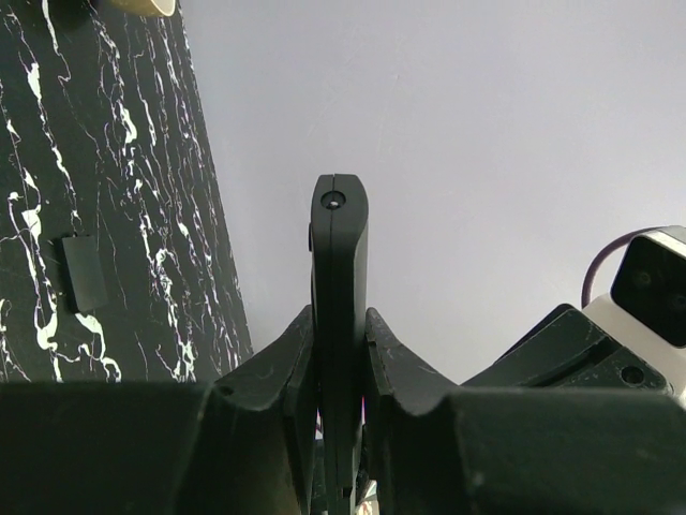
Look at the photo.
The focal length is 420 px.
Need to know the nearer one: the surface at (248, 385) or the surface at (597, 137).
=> The surface at (248, 385) is in front.
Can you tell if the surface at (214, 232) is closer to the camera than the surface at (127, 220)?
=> no
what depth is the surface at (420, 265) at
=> Looks like 780 millimeters.
